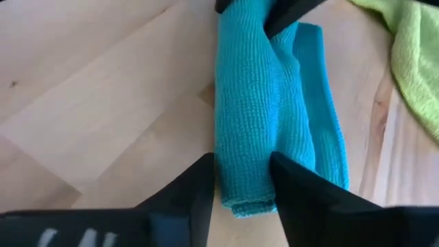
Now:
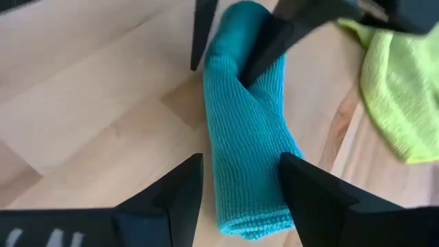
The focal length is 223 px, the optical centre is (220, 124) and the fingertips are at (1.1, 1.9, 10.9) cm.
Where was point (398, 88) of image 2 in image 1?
[429, 73]
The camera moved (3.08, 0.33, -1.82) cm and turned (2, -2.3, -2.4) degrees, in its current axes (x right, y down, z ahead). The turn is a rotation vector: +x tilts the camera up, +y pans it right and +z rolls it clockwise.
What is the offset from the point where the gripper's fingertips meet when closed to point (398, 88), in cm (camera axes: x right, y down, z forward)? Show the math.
Same point in image 1: (429, 73)
Lens distortion: small
With the camera's turn undone = (429, 73) rotated by (-2, 2.3, 2.4) degrees = (447, 89)
Parallax in x = 447 - 398 = 49 px
Pixels from centre = 447 - 220 = 227 px
Depth = (focal length · move right - pixels from centre · move ahead) / parallax = (223 · 3.08 - 227 · (-1.82)) / 49 = (686.84 - (-413.14)) / 49 = 1099.98 / 49 = 22.4 cm
Right of the camera ≈ 18.1 cm
Down from the camera ≈ -3.7 cm
From the fingertips = (right, down, depth) - fingertips = (18.1, -3.7, 22.4) - (1.1, 1.9, 10.9) = (17.0, -5.6, 11.5) cm
Is that point where the fingertips would close? no
